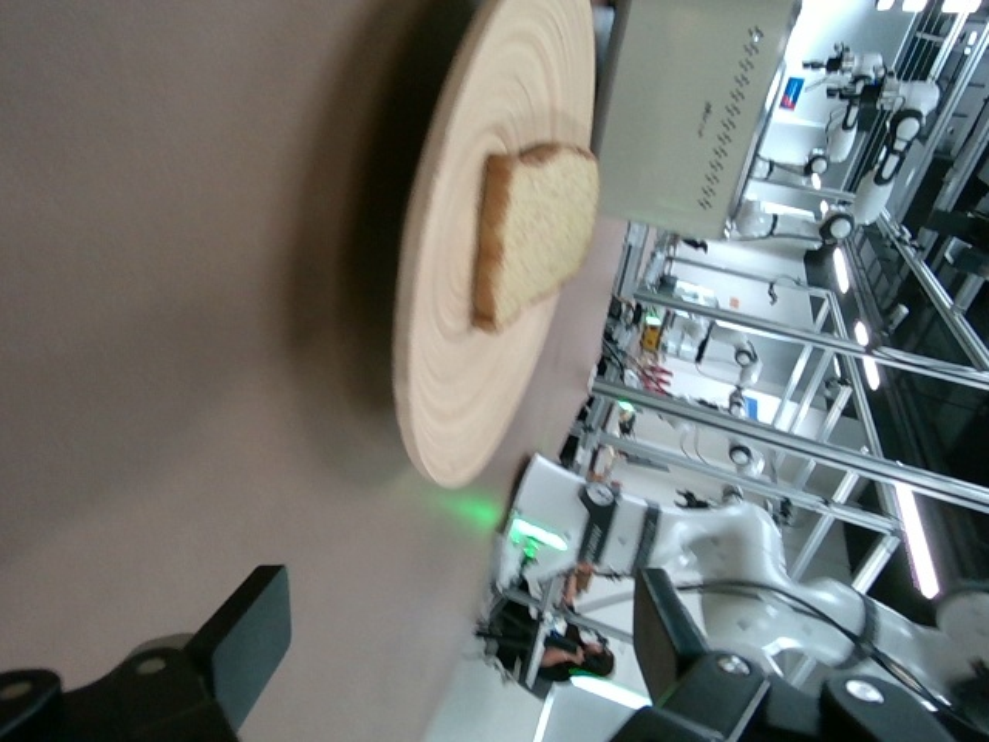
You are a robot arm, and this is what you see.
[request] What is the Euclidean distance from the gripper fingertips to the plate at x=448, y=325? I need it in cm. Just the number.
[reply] 22.4
